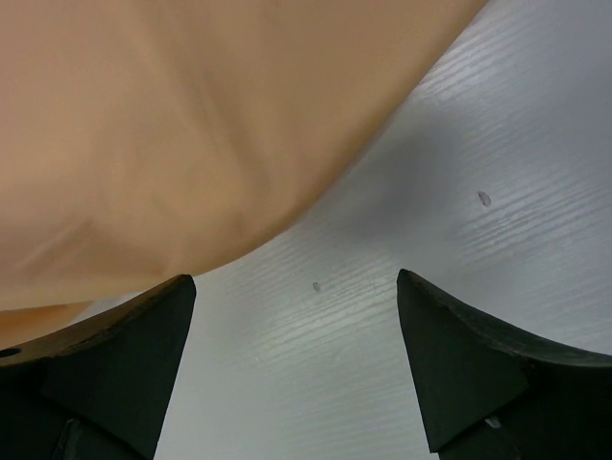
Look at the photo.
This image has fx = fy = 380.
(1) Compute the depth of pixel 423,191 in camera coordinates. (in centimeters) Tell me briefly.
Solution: Pixel 423,191 appears at a camera distance of 17.4 cm.
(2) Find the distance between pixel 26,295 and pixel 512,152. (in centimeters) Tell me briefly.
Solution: Measured point to point, pixel 26,295 and pixel 512,152 are 28.4 cm apart.
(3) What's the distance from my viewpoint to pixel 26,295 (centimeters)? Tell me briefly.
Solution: From the lens, pixel 26,295 is about 23.7 cm away.
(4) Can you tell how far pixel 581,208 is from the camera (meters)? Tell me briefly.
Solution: The distance from the camera to pixel 581,208 is 0.159 m.
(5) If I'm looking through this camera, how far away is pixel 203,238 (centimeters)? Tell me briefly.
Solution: The z-distance from the camera to pixel 203,238 is 20.1 cm.
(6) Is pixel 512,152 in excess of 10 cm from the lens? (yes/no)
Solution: Yes.
